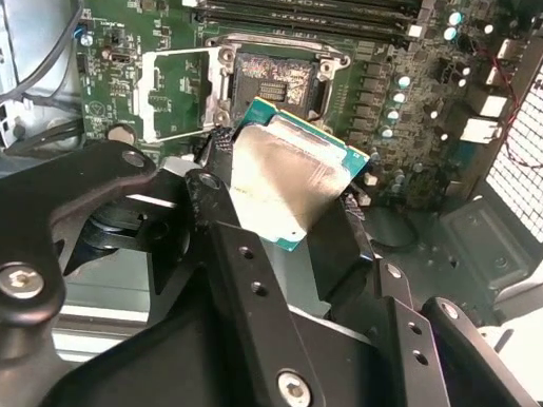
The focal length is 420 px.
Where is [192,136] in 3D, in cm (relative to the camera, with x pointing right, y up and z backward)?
(-6.3, 5.3, -32.9)

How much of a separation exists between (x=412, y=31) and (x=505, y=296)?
173mm

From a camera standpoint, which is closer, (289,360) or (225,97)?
(289,360)

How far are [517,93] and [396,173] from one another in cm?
10.1

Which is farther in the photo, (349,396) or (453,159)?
(453,159)

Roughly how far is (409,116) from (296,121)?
0.710 feet

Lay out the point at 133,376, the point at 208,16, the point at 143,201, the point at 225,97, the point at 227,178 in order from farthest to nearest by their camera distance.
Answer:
the point at 225,97
the point at 208,16
the point at 227,178
the point at 143,201
the point at 133,376

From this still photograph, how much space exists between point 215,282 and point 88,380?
30mm

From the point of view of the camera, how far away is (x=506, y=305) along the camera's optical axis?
248mm

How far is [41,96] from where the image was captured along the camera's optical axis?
32.2 centimetres

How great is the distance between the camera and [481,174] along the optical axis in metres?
0.320

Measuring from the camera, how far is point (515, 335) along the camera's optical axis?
0.247 m

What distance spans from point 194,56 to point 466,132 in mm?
201

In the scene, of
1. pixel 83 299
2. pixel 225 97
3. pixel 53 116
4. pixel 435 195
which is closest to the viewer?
pixel 83 299

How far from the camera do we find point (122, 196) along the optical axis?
0.095 m

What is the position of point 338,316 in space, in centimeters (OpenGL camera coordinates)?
(1.9, -3.1, -11.6)

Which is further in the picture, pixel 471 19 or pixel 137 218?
pixel 471 19

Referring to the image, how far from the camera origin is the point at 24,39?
29.7 cm

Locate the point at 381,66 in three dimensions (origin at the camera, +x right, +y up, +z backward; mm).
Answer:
(77, 97, -300)

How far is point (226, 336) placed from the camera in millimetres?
70

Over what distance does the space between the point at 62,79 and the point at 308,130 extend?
0.259 metres

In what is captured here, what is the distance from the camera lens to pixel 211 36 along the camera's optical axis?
0.288 metres

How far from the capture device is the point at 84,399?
5.3 centimetres
